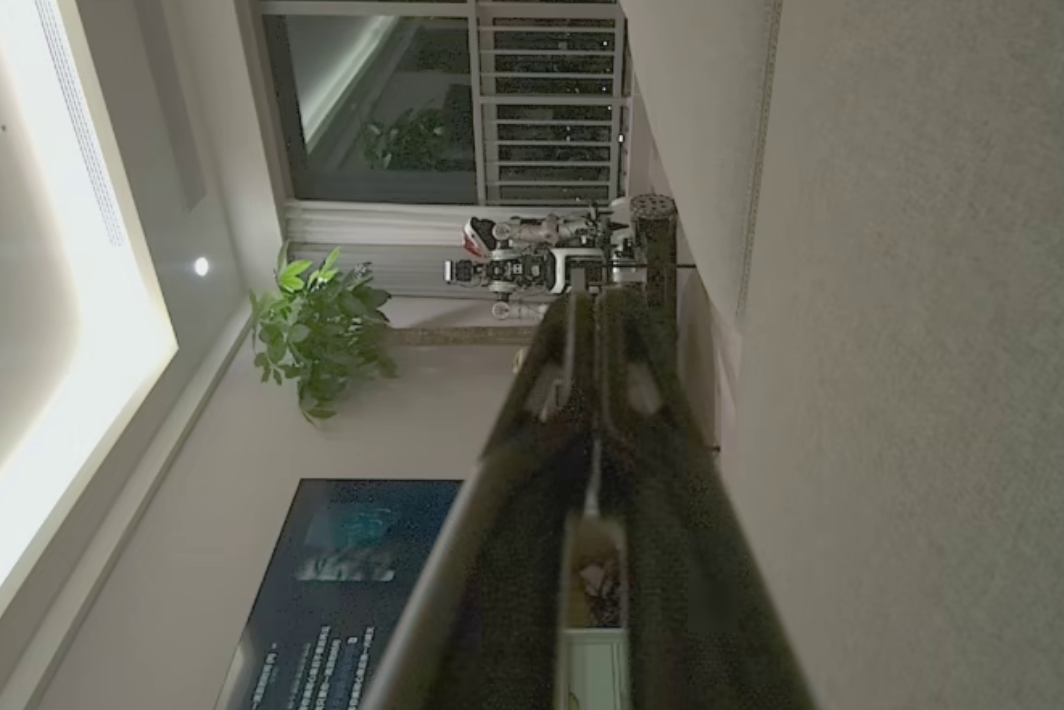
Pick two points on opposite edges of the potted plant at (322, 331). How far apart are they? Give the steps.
Physical size ≈ 78.5 cm
Edge pixels: (318, 261), (327, 417)
Size in the image = √((327 - 318)² + (417 - 261)²) = 156 px
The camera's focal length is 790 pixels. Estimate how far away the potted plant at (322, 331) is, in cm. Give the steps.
Distance = focal length · physical size / size in the image = 790 · 78.5 / 156 = 397.5 cm
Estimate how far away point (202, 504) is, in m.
3.329
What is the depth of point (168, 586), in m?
2.985
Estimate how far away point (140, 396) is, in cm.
338.7
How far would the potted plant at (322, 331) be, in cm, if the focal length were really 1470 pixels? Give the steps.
Distance = focal length · physical size / size in the image = 1470 · 78.5 / 156 = 739.7 cm
